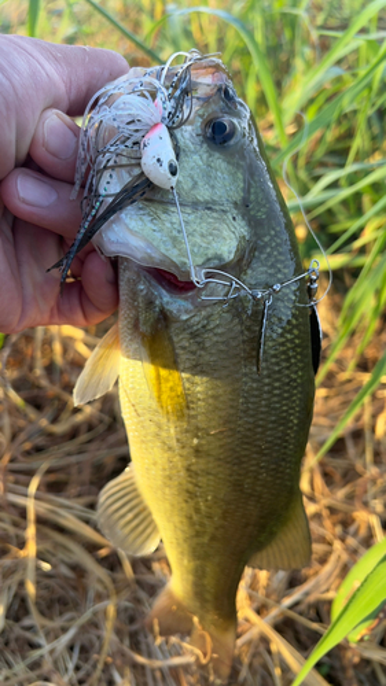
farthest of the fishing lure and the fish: the fish
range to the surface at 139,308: 293 millimetres
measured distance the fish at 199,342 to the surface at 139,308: 33 millimetres
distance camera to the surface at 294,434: 310 millimetres
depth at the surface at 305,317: 297 millimetres
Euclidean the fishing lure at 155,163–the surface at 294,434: 148 millimetres
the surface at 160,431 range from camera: 308 millimetres
